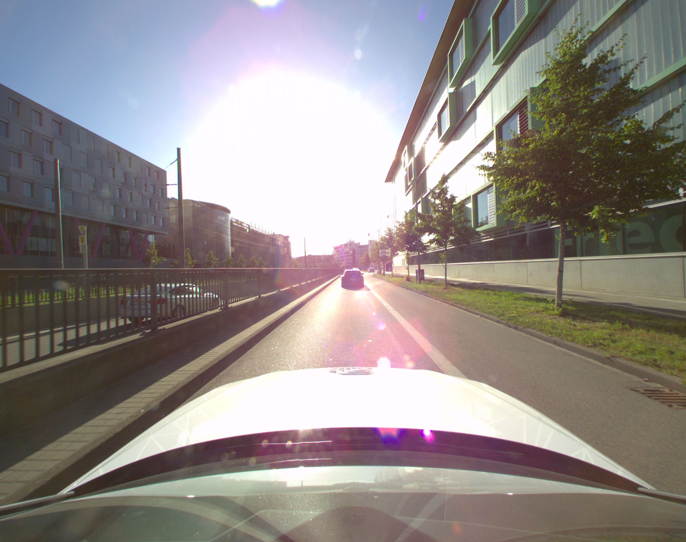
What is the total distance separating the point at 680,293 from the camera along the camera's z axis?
8522 mm

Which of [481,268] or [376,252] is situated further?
[376,252]

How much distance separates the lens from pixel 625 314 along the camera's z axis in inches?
261

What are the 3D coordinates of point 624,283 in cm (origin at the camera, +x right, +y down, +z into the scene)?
(1109, 48, 1029)

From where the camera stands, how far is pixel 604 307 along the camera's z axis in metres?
7.57

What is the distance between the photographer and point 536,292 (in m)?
11.5

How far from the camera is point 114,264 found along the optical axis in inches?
2096

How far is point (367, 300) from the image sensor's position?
40.8ft

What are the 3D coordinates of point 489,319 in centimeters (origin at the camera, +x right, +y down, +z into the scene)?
(421, 138, 761)

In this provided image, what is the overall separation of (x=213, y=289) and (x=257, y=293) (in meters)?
2.86

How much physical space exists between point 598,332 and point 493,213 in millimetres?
5157

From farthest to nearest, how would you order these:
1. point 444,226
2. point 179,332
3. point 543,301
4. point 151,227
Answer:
point 151,227
point 444,226
point 543,301
point 179,332

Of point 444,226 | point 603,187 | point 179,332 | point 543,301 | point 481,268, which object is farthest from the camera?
point 481,268

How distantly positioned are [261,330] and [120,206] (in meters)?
67.0

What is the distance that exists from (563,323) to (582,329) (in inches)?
31.2

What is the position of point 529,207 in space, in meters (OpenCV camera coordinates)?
(5.60, -1.88, 7.86)

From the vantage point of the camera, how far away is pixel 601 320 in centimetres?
616

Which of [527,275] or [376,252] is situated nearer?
[527,275]

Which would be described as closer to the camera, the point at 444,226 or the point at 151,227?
the point at 444,226

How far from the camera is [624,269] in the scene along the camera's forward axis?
1029cm

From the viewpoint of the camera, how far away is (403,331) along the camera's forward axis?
6.38m

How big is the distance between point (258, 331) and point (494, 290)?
1203 cm

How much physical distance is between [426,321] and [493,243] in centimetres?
2304
